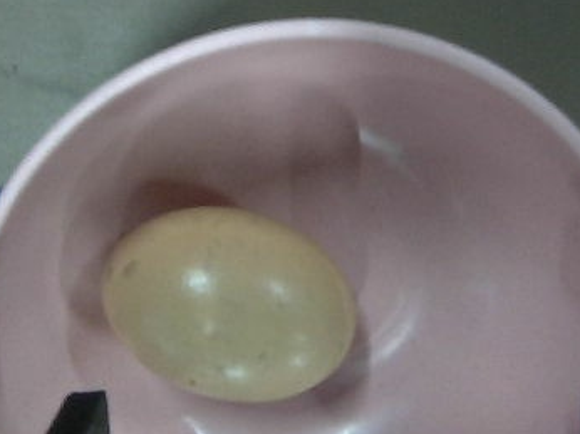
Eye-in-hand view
Were the photo reflected across its vertical midline, where would the pink bowl at column 478, row 225 end up, left or right?
Options: right | left
left
Which way should the camera turn, right or left, for the pink bowl at column 478, row 225 to still be visible after whatever is at the centre of the current view has left the frame?
Options: right | left
right
